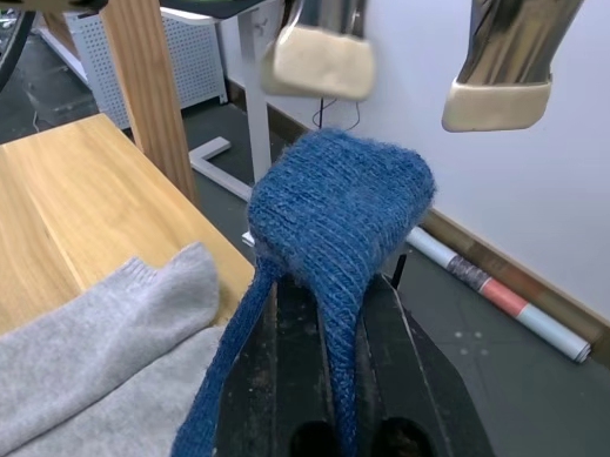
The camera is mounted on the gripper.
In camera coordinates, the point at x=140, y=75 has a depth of 405 millimetres.
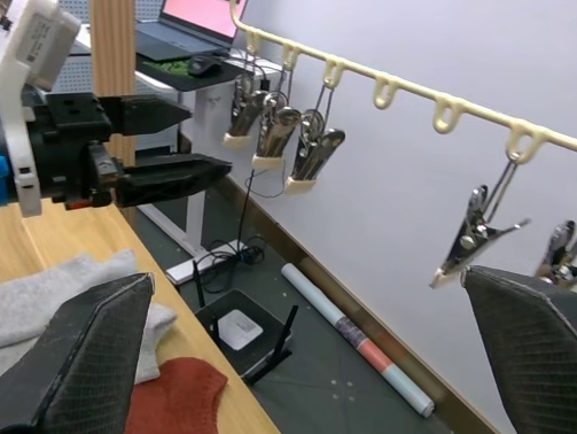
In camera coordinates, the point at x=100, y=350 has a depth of 73 millimetres.
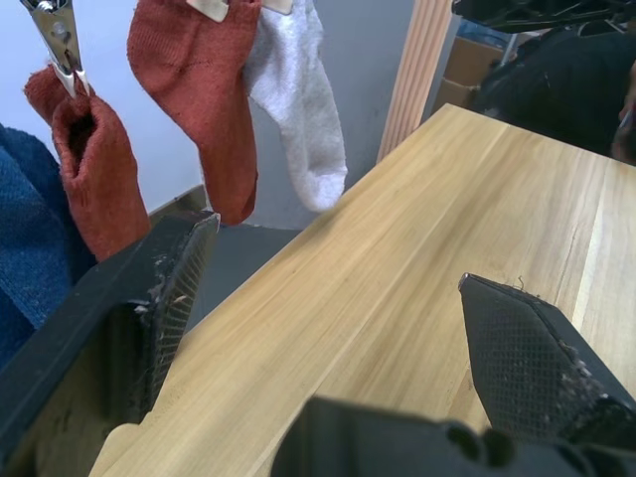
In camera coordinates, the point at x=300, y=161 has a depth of 265 millimetres.
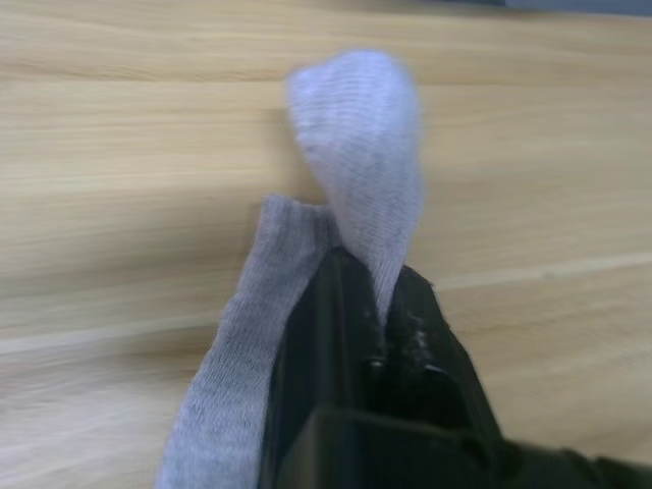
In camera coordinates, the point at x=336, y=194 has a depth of 93 millimetres.
